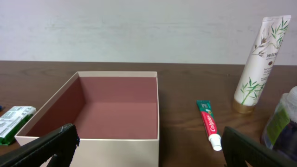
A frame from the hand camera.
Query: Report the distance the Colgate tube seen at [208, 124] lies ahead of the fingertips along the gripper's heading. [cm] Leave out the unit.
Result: 17
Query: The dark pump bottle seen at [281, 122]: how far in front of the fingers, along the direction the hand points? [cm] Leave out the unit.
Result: 12
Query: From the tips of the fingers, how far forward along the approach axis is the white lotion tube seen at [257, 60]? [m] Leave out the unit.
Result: 0.21
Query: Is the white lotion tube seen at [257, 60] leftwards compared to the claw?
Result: No
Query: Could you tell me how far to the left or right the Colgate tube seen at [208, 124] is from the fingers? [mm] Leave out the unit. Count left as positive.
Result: -123
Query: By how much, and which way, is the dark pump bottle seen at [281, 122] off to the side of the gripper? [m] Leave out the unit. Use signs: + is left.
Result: -0.21
